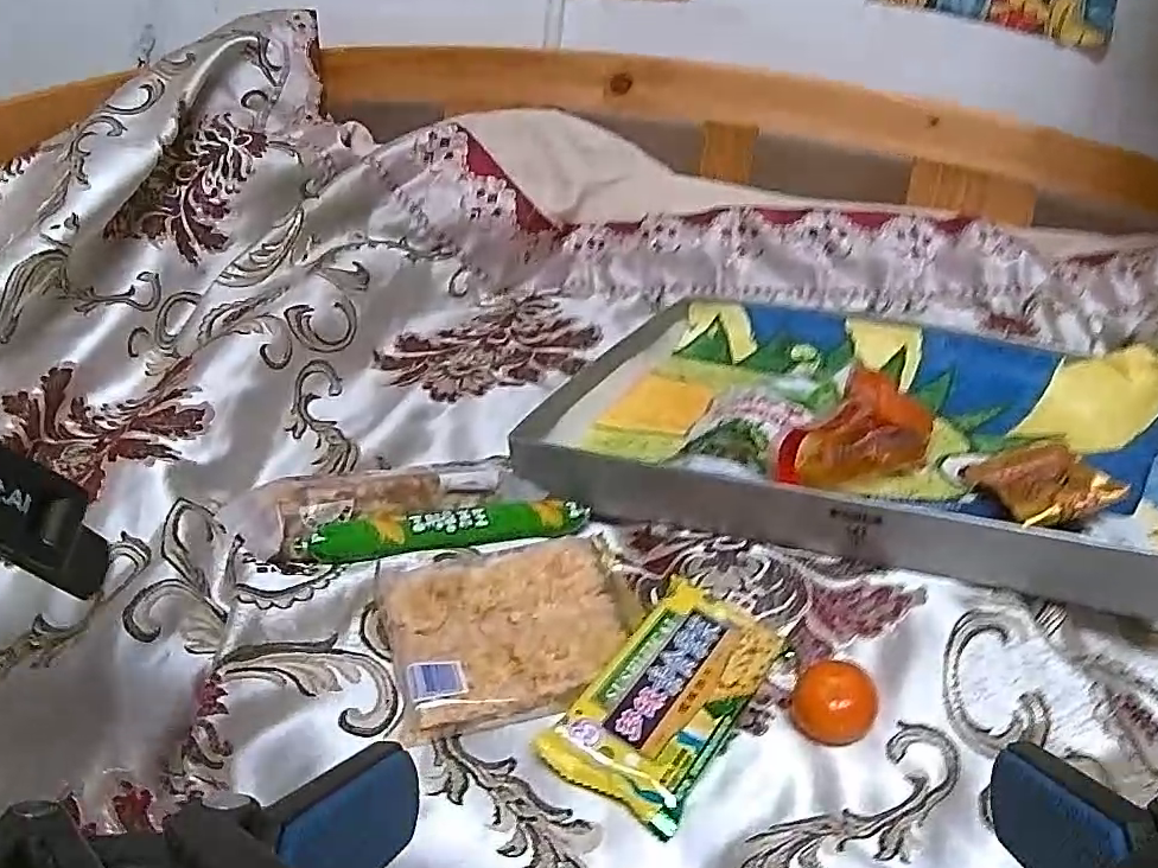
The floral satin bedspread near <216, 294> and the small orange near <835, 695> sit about 20.9 in from each other.
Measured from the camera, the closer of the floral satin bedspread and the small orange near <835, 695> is the small orange.
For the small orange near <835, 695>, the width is 1.3 in.
